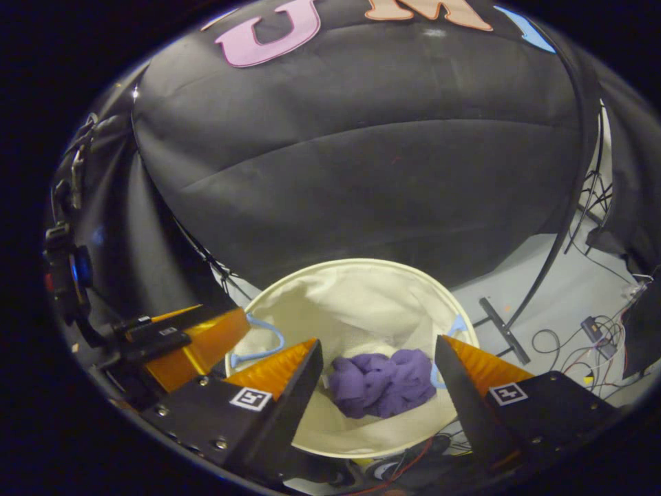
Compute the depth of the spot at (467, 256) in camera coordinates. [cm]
62.5 cm
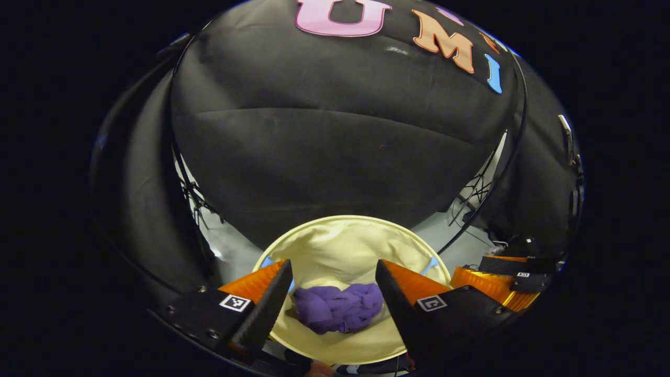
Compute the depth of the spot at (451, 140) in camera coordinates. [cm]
47.7 cm
